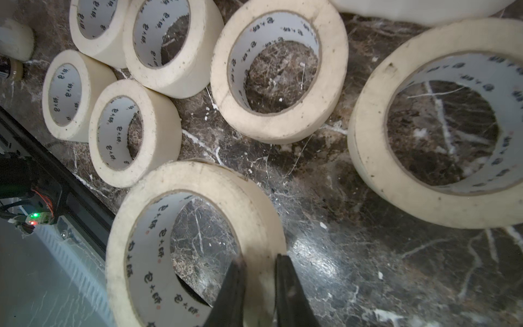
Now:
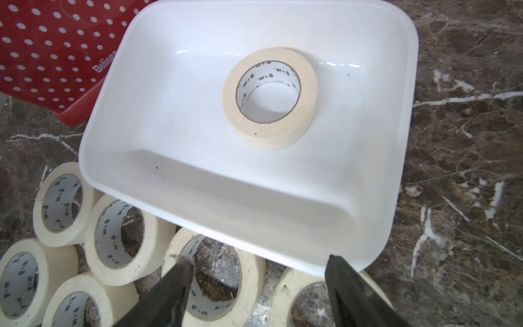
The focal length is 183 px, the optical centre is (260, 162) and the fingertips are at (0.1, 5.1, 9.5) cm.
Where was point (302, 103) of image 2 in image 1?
out of view
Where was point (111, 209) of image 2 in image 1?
[149, 7]
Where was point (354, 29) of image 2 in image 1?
out of view
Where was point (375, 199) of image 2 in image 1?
out of view
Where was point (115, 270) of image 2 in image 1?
[156, 70]
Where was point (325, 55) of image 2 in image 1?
out of view
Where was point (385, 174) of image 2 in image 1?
out of view
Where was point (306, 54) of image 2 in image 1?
out of view
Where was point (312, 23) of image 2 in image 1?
out of view
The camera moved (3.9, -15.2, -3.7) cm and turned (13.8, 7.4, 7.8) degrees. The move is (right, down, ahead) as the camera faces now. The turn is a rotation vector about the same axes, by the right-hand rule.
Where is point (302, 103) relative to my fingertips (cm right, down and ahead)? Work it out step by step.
Same point in image 1: out of view, so can't triangulate
Depth ≈ 20.8 cm
Right of the camera ≈ 4.8 cm
Down from the camera ≈ -6.3 cm
From the fingertips = (right, down, depth) - fingertips = (4.8, -6.3, 20.8) - (0.1, 5.1, 9.5) = (4.7, -11.4, 11.3) cm
Between the fingers? no
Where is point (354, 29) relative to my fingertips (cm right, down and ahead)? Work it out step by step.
Same point in image 1: out of view, so can't triangulate
Depth ≈ 20.3 cm
Right of the camera ≈ 10.4 cm
Down from the camera ≈ -13.8 cm
From the fingertips = (right, down, depth) - fingertips = (10.4, -13.8, 20.3) - (0.1, 5.1, 9.5) = (10.3, -18.9, 10.8) cm
Between the fingers? no
